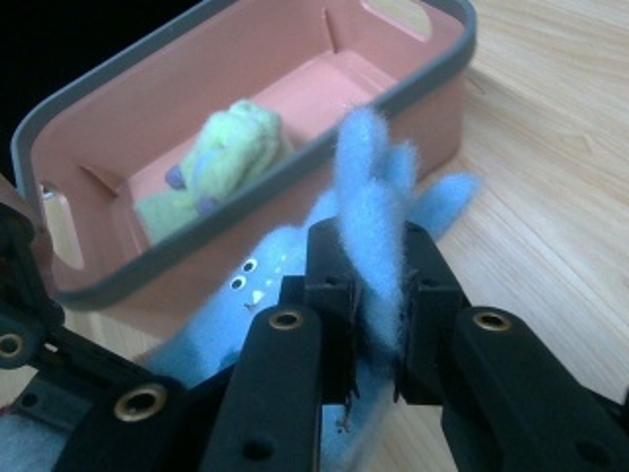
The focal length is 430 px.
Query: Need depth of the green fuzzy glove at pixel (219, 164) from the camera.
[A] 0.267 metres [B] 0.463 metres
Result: [A] 0.267 metres
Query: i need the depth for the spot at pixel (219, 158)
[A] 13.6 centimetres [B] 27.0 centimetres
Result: [B] 27.0 centimetres
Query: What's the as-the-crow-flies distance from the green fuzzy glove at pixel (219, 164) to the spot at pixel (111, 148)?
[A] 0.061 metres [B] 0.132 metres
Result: [B] 0.132 metres
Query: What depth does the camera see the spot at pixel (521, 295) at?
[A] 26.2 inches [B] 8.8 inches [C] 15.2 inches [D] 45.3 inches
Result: [B] 8.8 inches
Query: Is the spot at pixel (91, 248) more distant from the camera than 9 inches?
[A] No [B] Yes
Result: [B] Yes
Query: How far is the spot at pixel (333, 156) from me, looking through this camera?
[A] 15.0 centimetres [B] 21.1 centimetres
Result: [B] 21.1 centimetres
